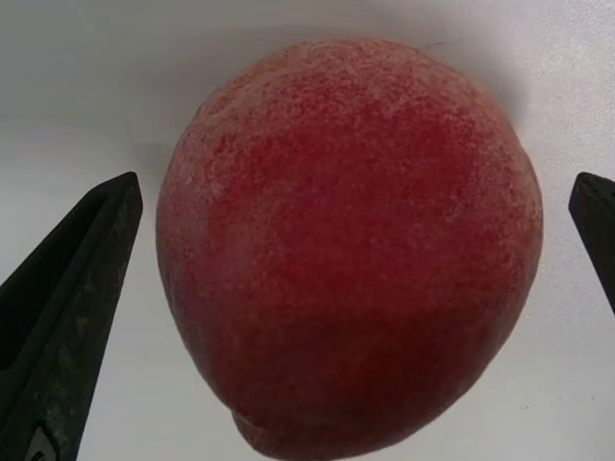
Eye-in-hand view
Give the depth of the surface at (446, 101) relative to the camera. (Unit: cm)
8.7 cm.
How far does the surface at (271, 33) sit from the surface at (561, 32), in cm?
6.6 cm.
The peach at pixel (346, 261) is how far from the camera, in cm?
7.9 cm.
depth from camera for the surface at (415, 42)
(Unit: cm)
13.3 cm.
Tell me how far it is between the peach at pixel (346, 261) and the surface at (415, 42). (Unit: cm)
7.4 cm.
